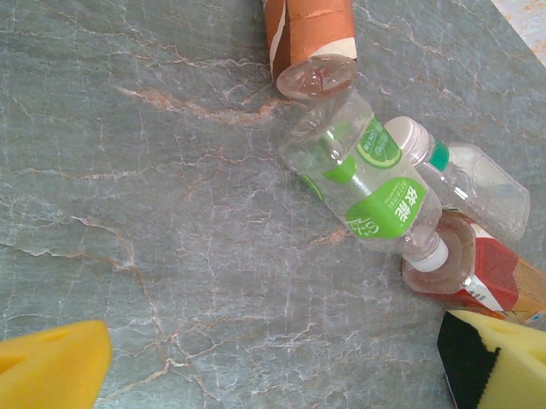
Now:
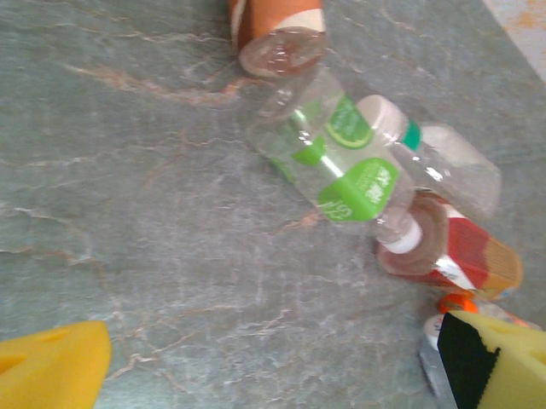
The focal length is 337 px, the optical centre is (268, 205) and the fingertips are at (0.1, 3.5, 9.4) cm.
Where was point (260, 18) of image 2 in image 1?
[297, 46]
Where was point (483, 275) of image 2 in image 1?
[512, 297]
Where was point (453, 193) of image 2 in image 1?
[480, 213]
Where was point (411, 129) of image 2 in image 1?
[438, 149]
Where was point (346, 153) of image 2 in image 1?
[376, 172]
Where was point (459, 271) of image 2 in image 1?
[487, 292]
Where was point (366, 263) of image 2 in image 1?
[392, 281]
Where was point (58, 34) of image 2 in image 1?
[115, 61]
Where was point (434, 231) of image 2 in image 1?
[461, 250]
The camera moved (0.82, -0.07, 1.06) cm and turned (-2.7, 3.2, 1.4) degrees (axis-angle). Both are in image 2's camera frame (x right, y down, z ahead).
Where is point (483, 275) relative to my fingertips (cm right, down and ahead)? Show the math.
Same point in image 1: (512, 297)
Lens distortion: small
With the camera's turn undone = (512, 297) rotated by (2.7, -3.2, -1.4) degrees = (484, 272)
Parallax in y = 272 − 275 = -3 px, too small to triangulate
Depth by eye ≈ 28.1 cm
Right of the camera ≈ 18.1 cm
Down from the camera ≈ 6.0 cm
From the fingertips = (right, down, depth) − fingertips = (18.1, 6.0, 28.1) − (0.1, 3.5, 9.4) = (18.0, 2.5, 18.7) cm
Between the fingers? no
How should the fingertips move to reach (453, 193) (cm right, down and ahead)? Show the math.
Same point in image 1: (480, 213)
Lens distortion: small
With the camera's turn undone = (480, 213) rotated by (2.7, -3.2, -1.4) degrees = (455, 192)
Parallax in x = 455 − 453 = 2 px, too small to triangulate
Depth by eye ≈ 28.4 cm
Right of the camera = (x − centre x) × depth / focal length = (453 − 268) × 28.4 / 337 = 15.6 cm
Down from the camera = (y − centre y) × depth / focal length = (193 − 205) × 28.4 / 337 = -1.0 cm
From the fingertips = (right, down, depth) − fingertips = (15.6, -1.0, 28.4) − (0.1, 3.5, 9.4) = (15.5, -4.5, 19.0) cm
Between the fingers? no
